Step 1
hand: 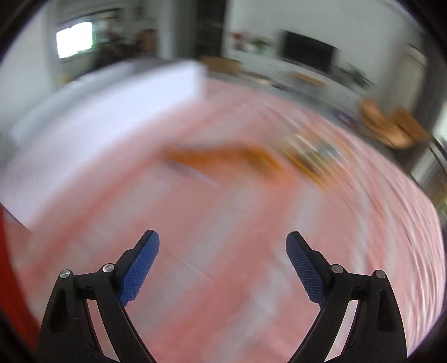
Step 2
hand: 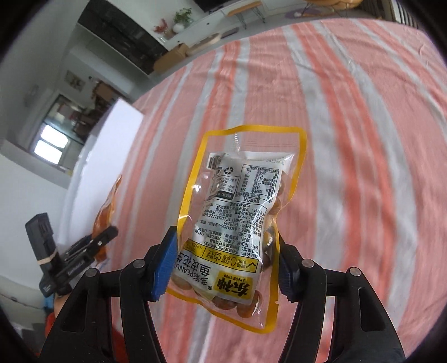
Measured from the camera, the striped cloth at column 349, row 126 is 5 inches away.
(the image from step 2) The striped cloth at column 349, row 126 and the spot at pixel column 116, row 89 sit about 185 inches from each other.
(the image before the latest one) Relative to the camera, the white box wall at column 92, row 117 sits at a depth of 8 inches.
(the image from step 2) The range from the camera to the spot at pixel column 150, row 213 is 10 inches.
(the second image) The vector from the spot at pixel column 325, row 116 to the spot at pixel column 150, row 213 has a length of 11 inches.
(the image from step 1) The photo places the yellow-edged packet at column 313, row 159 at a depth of 10 inches.
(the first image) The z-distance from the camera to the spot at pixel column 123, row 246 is 6 inches.
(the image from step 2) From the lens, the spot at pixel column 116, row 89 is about 126 inches away.
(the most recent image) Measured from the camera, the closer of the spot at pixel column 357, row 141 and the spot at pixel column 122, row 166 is the spot at pixel column 357, row 141.
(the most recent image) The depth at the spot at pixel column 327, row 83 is 6 inches.
